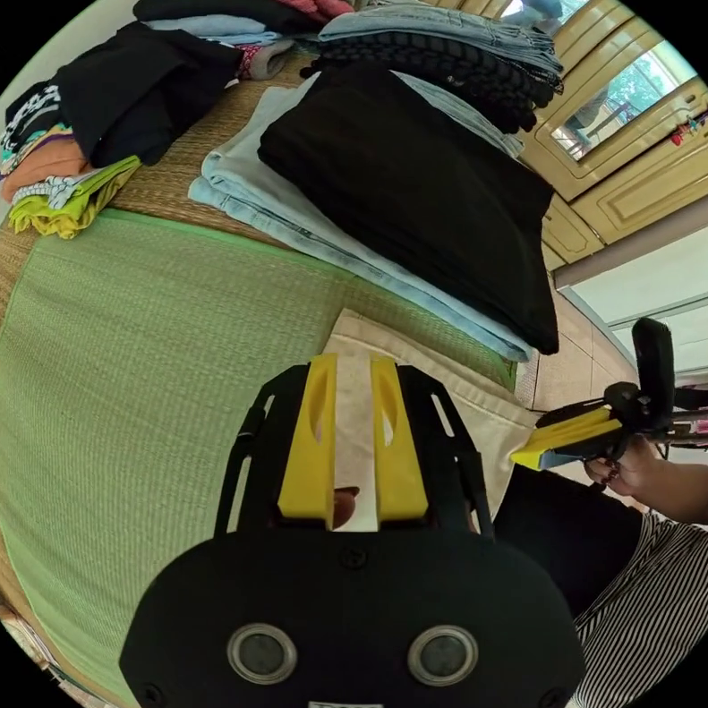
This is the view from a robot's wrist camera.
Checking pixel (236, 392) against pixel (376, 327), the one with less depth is pixel (236, 392).
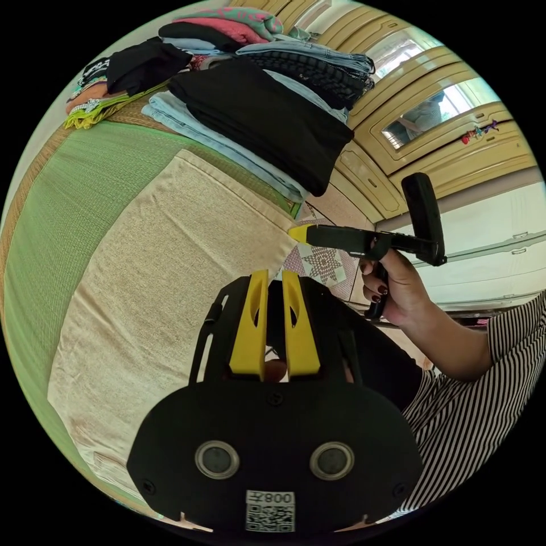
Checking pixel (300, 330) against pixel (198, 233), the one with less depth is pixel (300, 330).
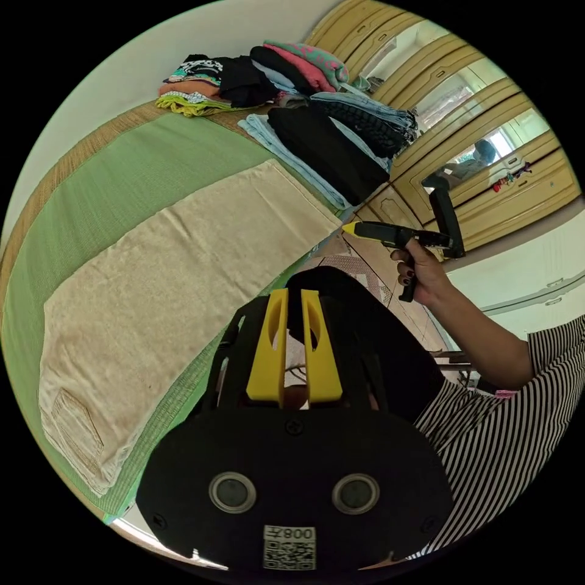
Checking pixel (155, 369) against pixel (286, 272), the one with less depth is pixel (155, 369).
